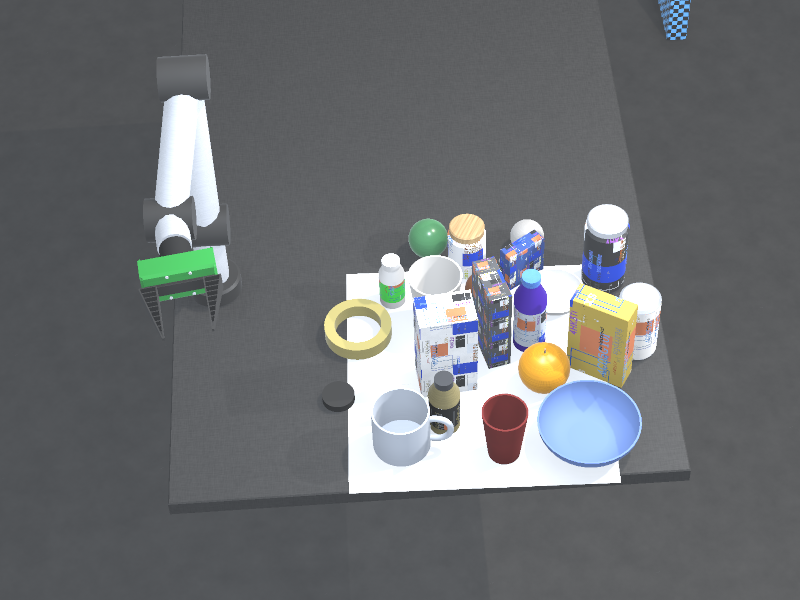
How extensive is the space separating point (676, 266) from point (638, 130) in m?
0.447

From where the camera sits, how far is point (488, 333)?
285.6 centimetres

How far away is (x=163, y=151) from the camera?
8.945 feet

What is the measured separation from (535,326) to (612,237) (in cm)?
18.9

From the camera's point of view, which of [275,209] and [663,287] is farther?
[663,287]

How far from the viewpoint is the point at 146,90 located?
459.4 cm

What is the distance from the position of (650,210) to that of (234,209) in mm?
1414

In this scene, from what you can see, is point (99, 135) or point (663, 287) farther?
point (99, 135)

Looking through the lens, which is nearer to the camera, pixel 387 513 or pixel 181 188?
pixel 181 188

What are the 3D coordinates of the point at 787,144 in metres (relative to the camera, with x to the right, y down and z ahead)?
(0.936, -0.376, 4.402)

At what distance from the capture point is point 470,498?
3765mm

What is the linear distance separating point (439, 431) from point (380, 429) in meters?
0.124

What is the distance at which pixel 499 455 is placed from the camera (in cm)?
277.8

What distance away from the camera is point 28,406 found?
3954mm

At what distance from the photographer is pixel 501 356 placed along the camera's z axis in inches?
114.38

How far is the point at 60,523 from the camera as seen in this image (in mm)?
3755

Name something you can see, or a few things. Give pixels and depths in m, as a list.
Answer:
- cap [338, 396]: 2.877 m

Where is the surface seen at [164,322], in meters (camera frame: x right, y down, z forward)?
(-0.529, 0.051, 4.097)
